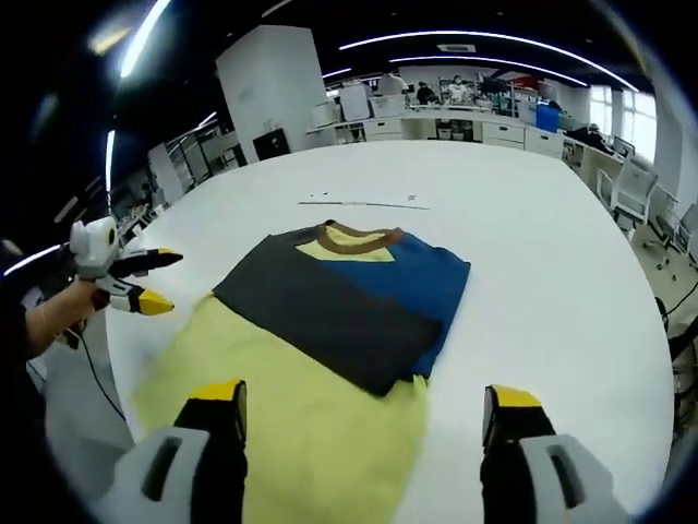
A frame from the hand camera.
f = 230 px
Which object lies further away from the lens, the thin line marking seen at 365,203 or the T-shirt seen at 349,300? thin line marking
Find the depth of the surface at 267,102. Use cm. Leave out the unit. 196.3
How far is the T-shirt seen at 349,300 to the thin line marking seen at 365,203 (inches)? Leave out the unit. 9.6
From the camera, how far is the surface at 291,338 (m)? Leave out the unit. 0.225
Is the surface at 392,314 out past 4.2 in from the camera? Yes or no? Yes
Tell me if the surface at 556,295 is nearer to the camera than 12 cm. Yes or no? No
